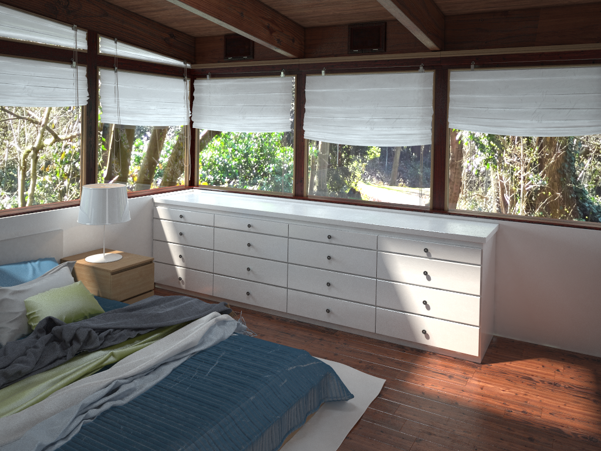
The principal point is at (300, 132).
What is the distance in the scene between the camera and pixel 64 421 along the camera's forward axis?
215 cm

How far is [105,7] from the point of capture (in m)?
4.66

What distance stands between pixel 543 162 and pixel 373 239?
1443 mm

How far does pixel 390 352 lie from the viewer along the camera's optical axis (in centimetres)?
367

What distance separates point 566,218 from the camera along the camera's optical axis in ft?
12.7

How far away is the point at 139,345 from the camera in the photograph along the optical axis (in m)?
2.87

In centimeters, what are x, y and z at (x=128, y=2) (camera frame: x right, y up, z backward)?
(-155, 118, -463)

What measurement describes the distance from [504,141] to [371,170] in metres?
1.16

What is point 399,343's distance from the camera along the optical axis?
3805 millimetres

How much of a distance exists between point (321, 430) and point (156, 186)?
3140mm

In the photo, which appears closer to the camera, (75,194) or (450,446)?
(450,446)

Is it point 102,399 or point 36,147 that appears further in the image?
point 36,147

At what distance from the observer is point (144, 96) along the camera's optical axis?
16.5 feet

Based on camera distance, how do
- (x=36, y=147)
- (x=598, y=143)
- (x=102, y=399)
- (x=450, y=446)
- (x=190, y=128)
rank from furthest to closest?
(x=190, y=128) → (x=36, y=147) → (x=598, y=143) → (x=450, y=446) → (x=102, y=399)

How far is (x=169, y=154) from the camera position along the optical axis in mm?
5373

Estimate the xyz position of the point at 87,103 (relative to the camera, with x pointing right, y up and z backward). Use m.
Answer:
(-1.84, 0.25, -4.43)

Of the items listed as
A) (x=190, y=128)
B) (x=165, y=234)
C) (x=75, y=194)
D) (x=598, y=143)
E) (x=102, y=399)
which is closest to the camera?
(x=102, y=399)

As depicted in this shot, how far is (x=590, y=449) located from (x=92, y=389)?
248 centimetres

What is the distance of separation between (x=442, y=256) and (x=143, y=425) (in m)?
2.22

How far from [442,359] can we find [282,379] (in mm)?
1419

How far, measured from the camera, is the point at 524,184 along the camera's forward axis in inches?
158

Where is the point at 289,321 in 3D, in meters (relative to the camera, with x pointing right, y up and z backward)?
(-0.09, -1.56, -4.22)

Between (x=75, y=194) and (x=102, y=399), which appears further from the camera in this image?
(x=75, y=194)
